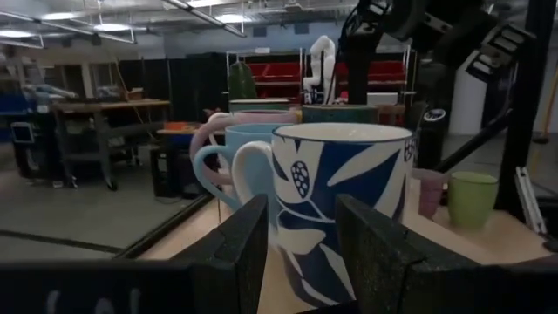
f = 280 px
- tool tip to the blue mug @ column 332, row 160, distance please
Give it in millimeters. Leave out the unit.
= 36
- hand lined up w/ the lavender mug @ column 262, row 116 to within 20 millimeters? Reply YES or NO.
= NO
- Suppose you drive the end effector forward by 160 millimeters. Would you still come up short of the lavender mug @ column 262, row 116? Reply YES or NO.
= YES
